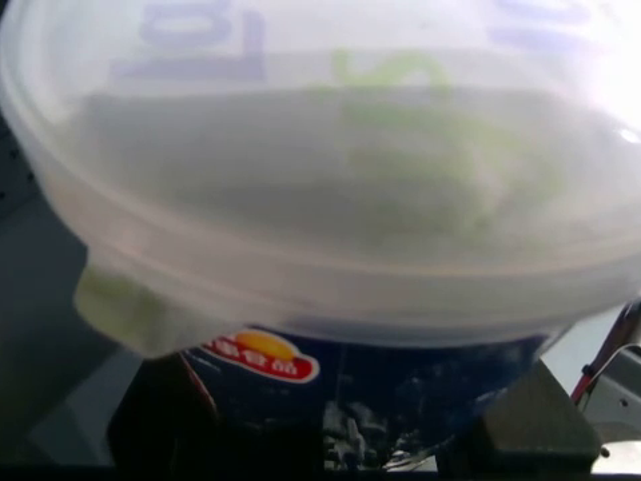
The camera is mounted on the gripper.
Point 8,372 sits 26.0 cm from the camera.
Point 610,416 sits 40.5 cm from the camera.
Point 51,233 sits 31.9 cm from the camera.
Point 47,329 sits 27.6 cm from the camera.
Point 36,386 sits 25.5 cm from the camera.
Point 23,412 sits 24.7 cm from the camera.
